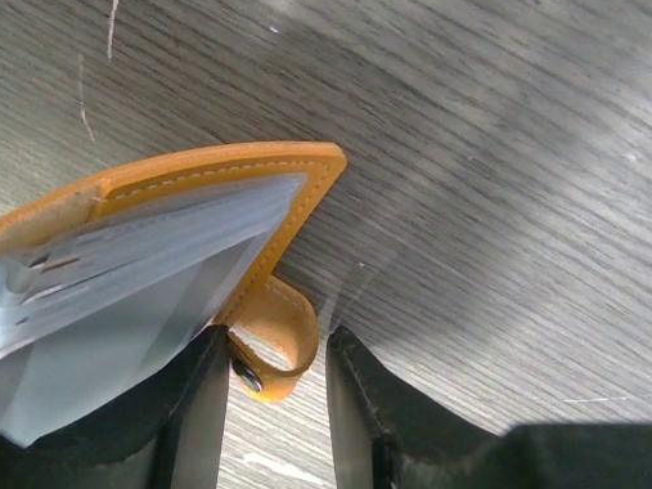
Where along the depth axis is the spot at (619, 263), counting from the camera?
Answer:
0.120 m, roughly.
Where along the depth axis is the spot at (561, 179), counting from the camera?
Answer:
0.112 m, roughly.
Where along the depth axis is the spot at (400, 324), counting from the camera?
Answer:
0.142 m, roughly.
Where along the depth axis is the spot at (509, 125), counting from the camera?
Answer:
0.108 m, roughly.
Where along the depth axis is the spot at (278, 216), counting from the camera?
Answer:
0.124 m, roughly.
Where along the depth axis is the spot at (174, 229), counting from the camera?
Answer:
0.119 m, roughly.
